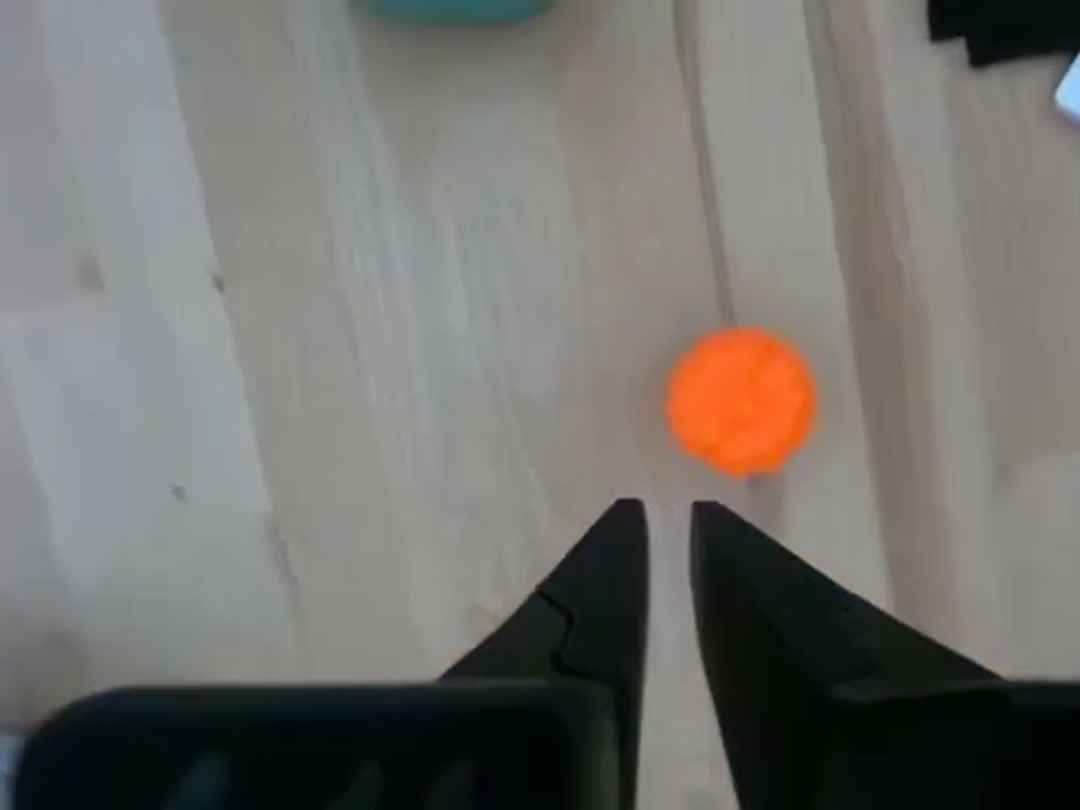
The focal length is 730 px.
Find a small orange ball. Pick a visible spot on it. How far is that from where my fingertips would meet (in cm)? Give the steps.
Where the fingertips would meet: at (674, 539), depth ≈ 11.0 cm
Small orange ball: at (743, 385), depth ≈ 24.0 cm
Ahead = object depth − fingertip depth = 24.0 − 11.0 = 13.0 cm
Right of the fingertips ≈ 3.5 cm
Down from the fingertips ≈ -2.8 cm
Straight-line distance = √(ahead² + right² + down²) = √(13.0² + 3.5² + (-2.8)²) = 13.8 cm
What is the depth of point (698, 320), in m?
0.274
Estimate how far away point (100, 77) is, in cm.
26.9
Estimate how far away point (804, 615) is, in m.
0.071
